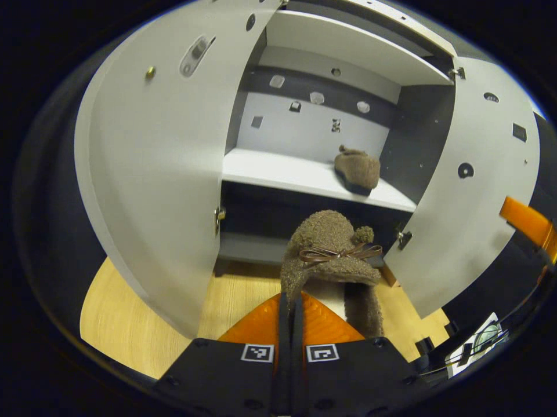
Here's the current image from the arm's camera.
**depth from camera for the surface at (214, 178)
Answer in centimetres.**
29.6 cm

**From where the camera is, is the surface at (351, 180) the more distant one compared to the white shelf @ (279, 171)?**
no

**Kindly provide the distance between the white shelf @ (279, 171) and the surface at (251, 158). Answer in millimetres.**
121 mm

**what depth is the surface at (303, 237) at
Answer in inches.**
6.6 in

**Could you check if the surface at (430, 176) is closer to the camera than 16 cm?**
no

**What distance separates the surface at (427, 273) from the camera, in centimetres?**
31.8 cm

